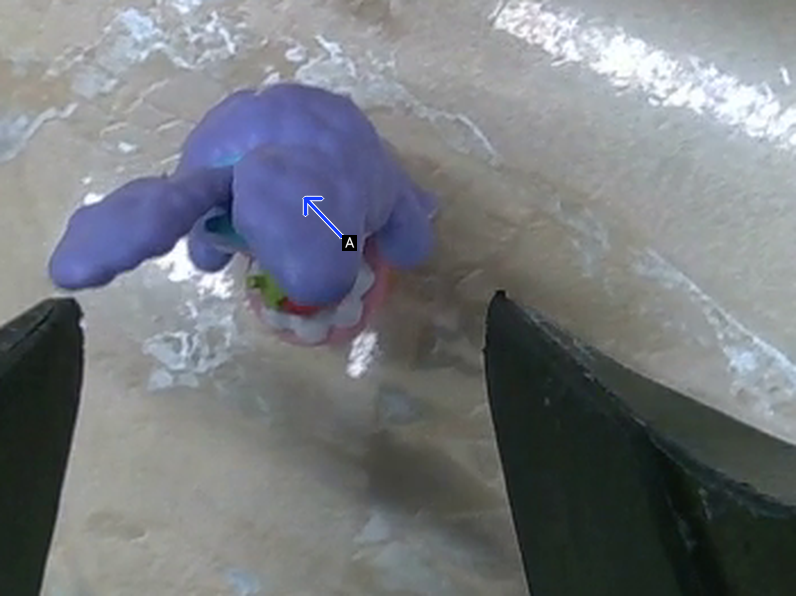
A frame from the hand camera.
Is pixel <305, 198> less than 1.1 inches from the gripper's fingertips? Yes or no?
no
